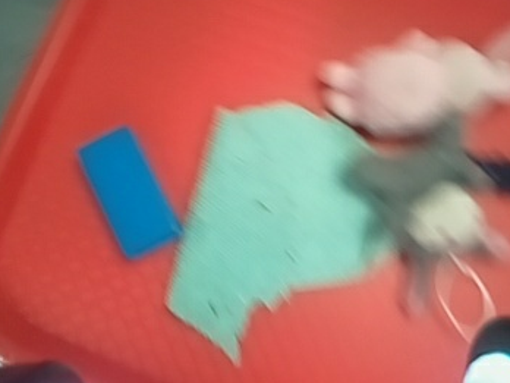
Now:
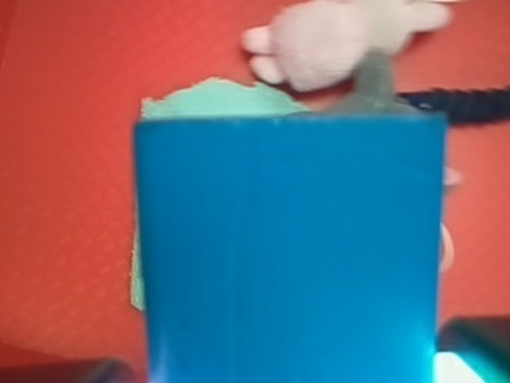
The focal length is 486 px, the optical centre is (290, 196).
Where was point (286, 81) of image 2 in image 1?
[361, 121]
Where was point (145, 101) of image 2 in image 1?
[218, 112]
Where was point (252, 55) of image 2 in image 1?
[330, 88]
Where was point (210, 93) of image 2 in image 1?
[283, 116]
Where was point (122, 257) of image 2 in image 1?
[165, 259]
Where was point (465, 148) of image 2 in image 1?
out of view
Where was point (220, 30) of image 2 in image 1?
[299, 57]
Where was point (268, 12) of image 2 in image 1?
[349, 52]
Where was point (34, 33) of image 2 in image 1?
[122, 27]
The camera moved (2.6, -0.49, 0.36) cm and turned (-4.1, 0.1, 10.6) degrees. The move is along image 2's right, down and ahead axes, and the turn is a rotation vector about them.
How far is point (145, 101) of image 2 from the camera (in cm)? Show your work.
In image 1: (218, 112)
Lens distortion: small
Without the rotation = (218, 112) rotated by (4.1, -0.1, -10.6) degrees = (198, 91)
Disparity in x = 198 − 145 = 53 px
Pixels from centre = 198 − 290 = -92 px
Depth = (focal length × move right − pixels from centre × move ahead) ÷ disparity = (486 × 2.6 − (-92) × 0.36) ÷ 53 = (1263.6 − (-33.12)) ÷ 53 = 1296.72 ÷ 53 = 24.5 cm
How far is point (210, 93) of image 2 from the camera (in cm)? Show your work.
In image 1: (283, 116)
Lens distortion: small
Without the rotation = (283, 116) rotated by (4.1, -0.1, -10.6) degrees = (264, 83)
Disparity in x = 264 − 210 = 54 px
Pixels from centre = 264 − 290 = -26 px
Depth = (focal length × move right − pixels from centre × move ahead) ÷ disparity = (486 × 2.6 − (-26) × 0.36) ÷ 54 = (1263.6 − (-9.36)) ÷ 54 = 1272.96 ÷ 54 = 23.6 cm
